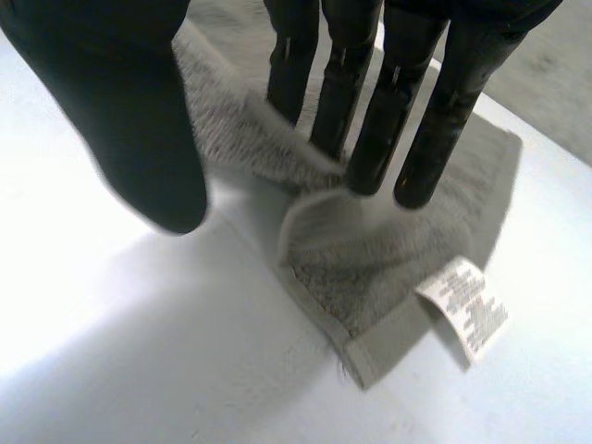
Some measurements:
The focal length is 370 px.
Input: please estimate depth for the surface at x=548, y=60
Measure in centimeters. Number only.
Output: 50.1
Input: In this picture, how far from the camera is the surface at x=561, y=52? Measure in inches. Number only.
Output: 19.3
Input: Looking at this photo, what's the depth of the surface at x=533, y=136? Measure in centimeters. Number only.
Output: 50.5
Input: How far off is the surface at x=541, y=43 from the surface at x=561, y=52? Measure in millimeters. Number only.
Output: 28
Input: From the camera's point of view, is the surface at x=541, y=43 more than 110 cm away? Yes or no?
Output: no
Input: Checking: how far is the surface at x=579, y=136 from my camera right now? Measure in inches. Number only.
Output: 20.0
